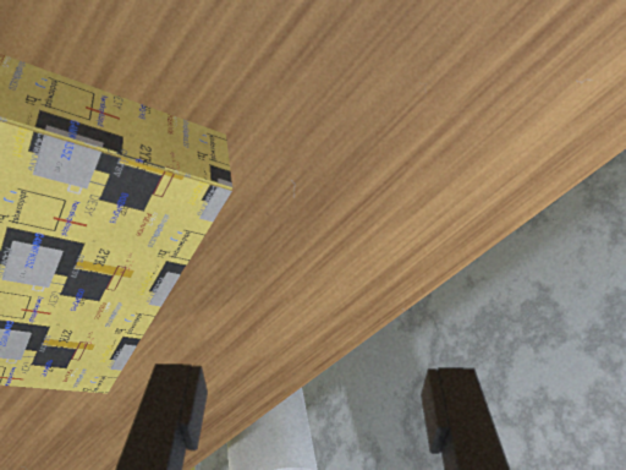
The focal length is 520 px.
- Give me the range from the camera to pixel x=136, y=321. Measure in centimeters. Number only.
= 25
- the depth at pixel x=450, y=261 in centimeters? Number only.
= 33
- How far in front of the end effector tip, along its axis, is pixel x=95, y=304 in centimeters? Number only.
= 9
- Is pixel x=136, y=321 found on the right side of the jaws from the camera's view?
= no
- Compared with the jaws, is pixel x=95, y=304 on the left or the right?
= left
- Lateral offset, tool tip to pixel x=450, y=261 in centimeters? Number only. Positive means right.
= +9
